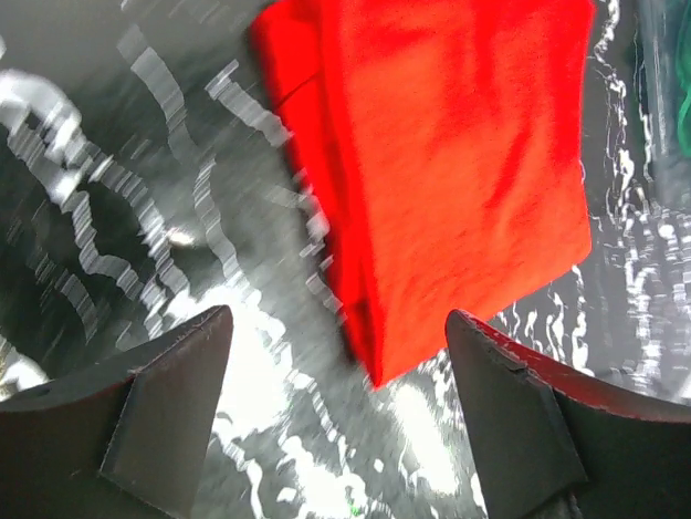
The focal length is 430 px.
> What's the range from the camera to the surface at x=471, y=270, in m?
0.268 m.
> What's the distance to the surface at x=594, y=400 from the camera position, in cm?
7.4 cm.
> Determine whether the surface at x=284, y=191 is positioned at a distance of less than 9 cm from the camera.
No.
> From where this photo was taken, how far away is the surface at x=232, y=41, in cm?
20.0 cm.
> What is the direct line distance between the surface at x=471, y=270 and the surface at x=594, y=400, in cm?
19.8 cm.
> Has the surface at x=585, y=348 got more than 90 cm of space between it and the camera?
No.
